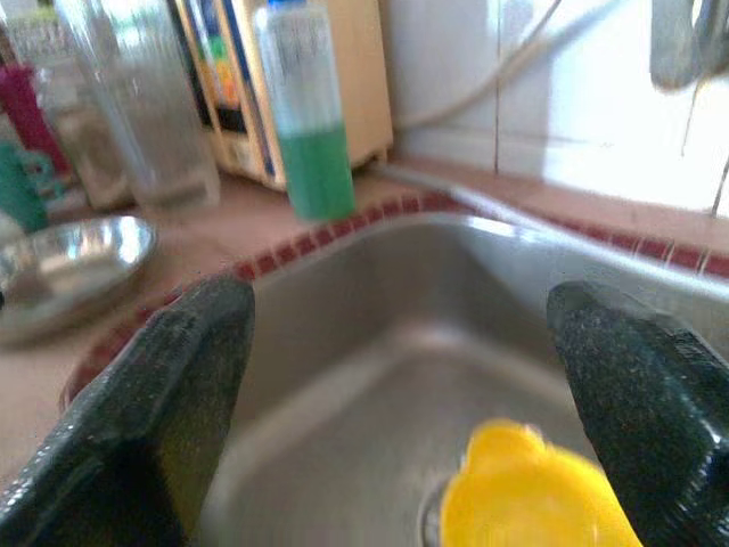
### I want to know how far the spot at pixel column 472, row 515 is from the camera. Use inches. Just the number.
10.9

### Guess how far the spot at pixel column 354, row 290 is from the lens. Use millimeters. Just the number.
421

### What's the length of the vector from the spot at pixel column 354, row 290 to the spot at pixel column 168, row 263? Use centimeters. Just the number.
16.2

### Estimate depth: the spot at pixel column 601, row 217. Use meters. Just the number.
0.349

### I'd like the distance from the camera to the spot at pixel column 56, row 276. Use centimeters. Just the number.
38.5

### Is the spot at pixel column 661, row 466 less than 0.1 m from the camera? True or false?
True.

